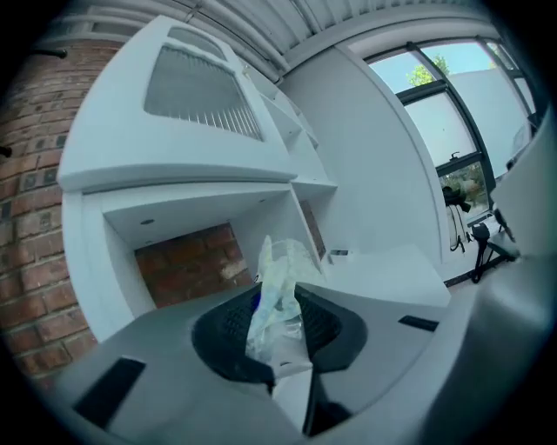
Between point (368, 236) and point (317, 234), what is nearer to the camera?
point (368, 236)

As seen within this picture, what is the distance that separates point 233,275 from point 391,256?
0.914m

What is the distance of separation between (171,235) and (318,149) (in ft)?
3.106

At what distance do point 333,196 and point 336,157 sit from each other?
0.888 feet

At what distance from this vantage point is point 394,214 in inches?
26.53

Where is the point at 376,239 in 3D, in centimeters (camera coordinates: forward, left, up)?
(76.7, -66.4, -13.0)

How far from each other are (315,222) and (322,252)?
0.820ft

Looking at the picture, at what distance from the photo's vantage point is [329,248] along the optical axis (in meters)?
0.967

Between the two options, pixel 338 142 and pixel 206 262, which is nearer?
pixel 206 262

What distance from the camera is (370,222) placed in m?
0.769

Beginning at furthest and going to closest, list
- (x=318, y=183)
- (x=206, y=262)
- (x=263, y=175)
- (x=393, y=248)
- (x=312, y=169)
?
1. (x=393, y=248)
2. (x=312, y=169)
3. (x=318, y=183)
4. (x=206, y=262)
5. (x=263, y=175)

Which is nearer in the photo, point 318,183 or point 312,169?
point 318,183

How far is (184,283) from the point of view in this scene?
0.297 meters

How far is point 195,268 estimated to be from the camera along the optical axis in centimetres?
33.5

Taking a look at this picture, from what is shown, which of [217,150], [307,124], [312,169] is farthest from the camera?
[307,124]

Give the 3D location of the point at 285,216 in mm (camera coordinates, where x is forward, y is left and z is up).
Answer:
(269, -15, 7)

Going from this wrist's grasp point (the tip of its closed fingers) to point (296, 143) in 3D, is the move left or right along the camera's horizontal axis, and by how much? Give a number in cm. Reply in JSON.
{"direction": "right", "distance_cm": 8.4}

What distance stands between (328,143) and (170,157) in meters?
0.971

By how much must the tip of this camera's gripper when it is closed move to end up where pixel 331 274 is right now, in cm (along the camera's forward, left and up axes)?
(70.3, -34.6, -31.1)

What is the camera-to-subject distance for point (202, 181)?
11.7cm

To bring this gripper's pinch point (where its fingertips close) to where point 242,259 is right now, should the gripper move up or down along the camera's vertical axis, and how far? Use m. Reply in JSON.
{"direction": "down", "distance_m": 0.095}

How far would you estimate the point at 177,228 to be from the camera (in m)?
0.194

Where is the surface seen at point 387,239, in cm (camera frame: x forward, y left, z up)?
(72.4, -72.8, -12.8)

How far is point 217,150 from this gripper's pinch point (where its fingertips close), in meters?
0.143

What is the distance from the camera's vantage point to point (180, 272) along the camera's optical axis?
29.8cm

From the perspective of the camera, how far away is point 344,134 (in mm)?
730

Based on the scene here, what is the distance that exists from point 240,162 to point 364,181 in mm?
862
